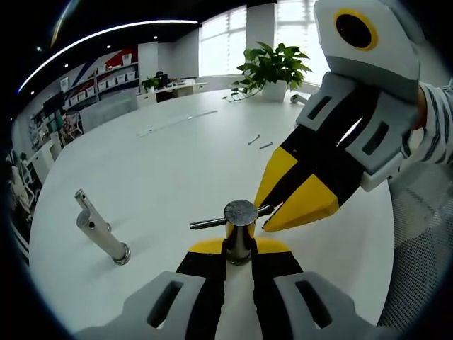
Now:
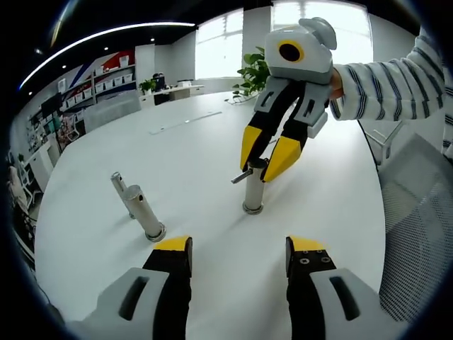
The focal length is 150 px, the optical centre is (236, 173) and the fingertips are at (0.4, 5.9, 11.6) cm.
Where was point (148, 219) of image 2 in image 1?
[108, 243]
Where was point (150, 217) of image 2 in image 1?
[109, 241]
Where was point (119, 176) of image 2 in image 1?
[82, 193]
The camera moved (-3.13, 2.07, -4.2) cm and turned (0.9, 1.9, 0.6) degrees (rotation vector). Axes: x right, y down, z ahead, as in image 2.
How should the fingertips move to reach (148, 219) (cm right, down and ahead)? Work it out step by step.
Match in image 1: (108, 243)
Lens distortion: too large to triangulate
Depth ≈ 12.0 cm
Right of the camera ≈ -8.3 cm
Down from the camera ≈ 4.3 cm
Offset = (right, down, depth) - fingertips = (-8.3, 4.3, 12.0) - (0.4, 5.9, 11.6) = (-8.7, -1.6, 0.4) cm
Is that point where the fingertips would close? no
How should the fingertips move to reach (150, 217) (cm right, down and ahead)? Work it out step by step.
Match in image 1: (109, 241)
Lens distortion: too large to triangulate
Depth ≈ 12.2 cm
Right of the camera ≈ -8.2 cm
Down from the camera ≈ 4.2 cm
Offset = (right, down, depth) - fingertips = (-8.2, 4.2, 12.2) - (0.4, 5.9, 11.6) = (-8.6, -1.7, 0.6) cm
Is that point where the fingertips would close? no
